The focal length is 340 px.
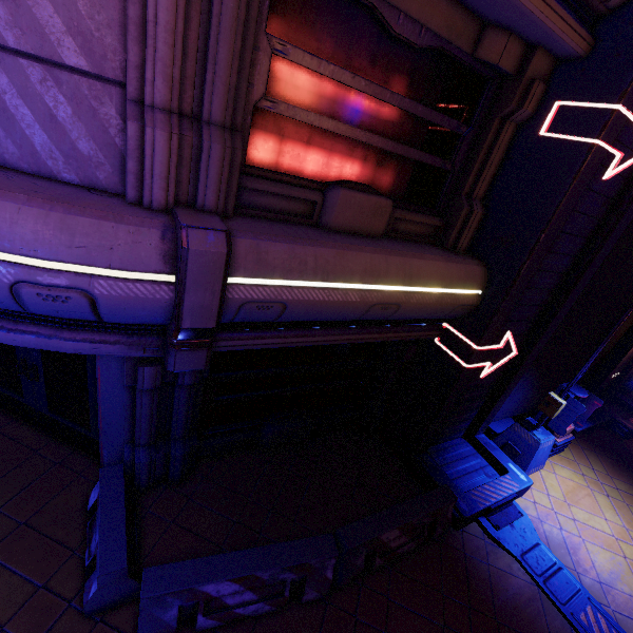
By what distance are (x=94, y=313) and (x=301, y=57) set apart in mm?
3560

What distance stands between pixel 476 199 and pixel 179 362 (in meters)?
5.30

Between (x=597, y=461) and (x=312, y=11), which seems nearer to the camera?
(x=312, y=11)

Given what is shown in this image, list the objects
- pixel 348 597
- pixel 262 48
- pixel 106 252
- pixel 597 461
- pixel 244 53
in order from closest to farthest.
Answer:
pixel 106 252 → pixel 244 53 → pixel 262 48 → pixel 348 597 → pixel 597 461

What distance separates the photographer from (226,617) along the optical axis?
14.2 feet

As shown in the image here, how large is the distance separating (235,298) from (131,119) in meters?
1.90

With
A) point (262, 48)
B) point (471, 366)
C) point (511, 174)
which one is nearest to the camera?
point (262, 48)

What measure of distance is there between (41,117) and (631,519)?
1306cm

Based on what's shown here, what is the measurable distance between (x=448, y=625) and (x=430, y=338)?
4541mm

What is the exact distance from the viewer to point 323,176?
4784 millimetres

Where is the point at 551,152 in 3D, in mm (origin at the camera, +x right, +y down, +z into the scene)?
(3501, -2448, 4989)

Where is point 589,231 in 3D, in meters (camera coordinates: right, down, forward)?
(4.98, -1.55, 6.09)

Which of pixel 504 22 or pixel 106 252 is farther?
pixel 504 22

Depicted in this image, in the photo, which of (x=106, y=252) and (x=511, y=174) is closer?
(x=106, y=252)

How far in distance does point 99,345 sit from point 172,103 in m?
2.61

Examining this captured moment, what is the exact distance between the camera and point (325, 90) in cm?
420

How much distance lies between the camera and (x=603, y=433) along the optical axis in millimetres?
10998

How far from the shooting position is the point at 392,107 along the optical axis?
185 inches

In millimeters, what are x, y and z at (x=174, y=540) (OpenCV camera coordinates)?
(-2146, 3393, 5129)

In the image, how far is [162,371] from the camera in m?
4.72

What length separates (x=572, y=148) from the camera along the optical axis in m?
4.76

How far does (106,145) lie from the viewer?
339cm

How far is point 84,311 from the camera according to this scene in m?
3.27
